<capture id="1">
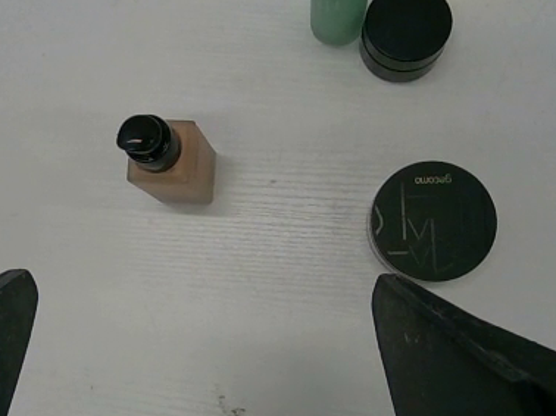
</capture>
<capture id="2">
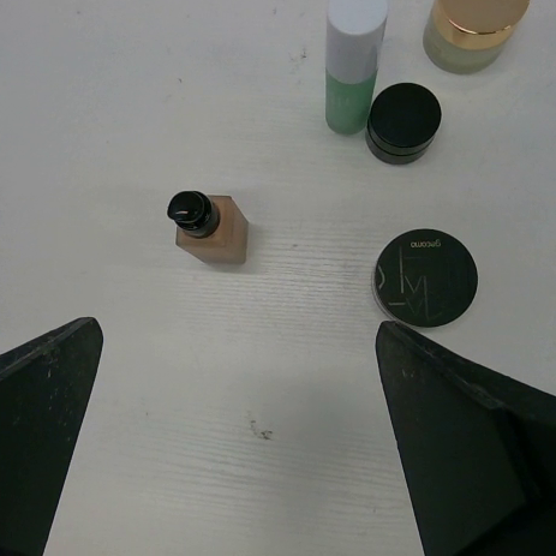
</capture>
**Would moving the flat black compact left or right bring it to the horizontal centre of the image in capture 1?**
left

